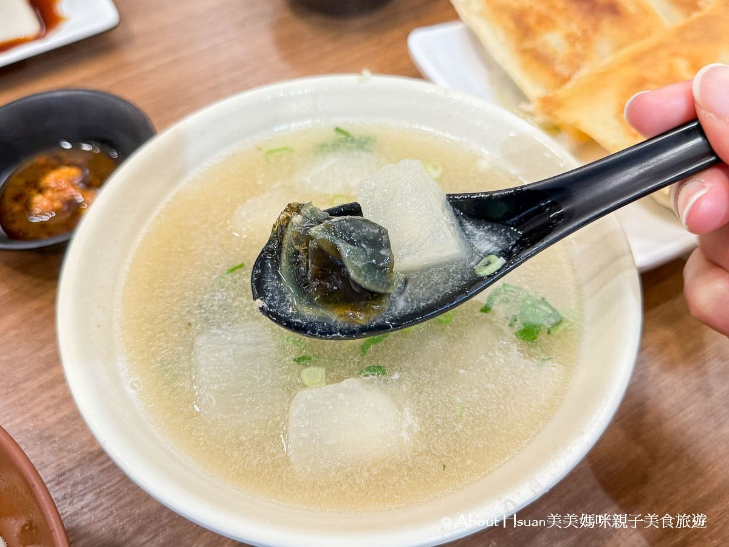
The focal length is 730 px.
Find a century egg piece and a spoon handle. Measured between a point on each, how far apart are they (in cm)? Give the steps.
Century egg piece: at (336, 261), depth ≈ 19.3 cm
Spoon handle: at (628, 175), depth ≈ 20.5 cm
Difference across the image ≈ 8.6 cm
Depth difference = 20.5 - 19.3 = 1.2 cm
Distance = sqrt(difference across the image^2 + depth difference^2) = sqrt(8.6^2 + 1.2^2) = 8.7 cm
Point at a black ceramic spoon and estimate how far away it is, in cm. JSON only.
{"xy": [520, 215], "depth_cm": 21.6}
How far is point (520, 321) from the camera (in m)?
0.23
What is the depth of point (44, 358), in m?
0.25
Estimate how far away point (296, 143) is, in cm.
26.5
